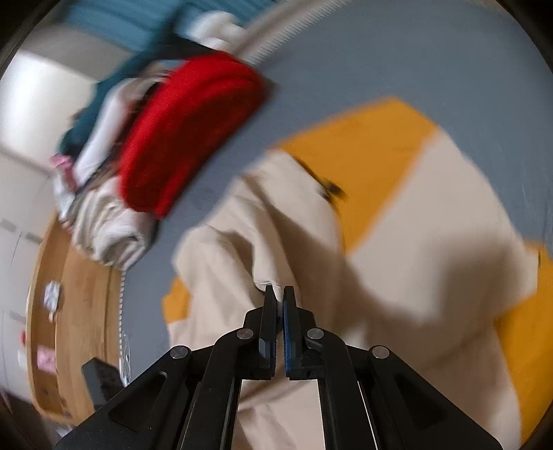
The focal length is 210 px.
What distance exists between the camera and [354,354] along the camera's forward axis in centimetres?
7.3

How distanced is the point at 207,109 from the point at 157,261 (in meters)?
0.492

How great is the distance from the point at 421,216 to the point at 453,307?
0.266ft

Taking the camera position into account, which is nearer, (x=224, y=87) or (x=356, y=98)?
(x=356, y=98)

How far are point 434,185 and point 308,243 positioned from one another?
136mm

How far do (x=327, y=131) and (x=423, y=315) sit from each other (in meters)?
0.242

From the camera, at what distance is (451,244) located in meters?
0.128

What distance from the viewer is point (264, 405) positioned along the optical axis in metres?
0.181

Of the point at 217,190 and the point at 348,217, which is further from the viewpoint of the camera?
the point at 217,190

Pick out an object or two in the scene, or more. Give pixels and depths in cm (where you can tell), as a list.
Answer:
- jacket [397, 222]: 16.7 cm
- folded red garment [187, 138]: 47.5 cm
- wood floor [80, 312]

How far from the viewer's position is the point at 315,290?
0.187 metres

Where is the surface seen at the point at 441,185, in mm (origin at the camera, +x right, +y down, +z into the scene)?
(144, -43, 144)

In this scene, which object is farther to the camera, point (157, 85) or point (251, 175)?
point (157, 85)

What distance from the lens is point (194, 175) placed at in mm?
613

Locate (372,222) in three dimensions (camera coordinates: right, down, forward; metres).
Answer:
(0.088, -0.012, 0.184)

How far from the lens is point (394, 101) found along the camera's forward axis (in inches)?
7.68

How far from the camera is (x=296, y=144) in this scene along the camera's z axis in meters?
0.290

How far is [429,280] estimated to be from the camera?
0.441 feet
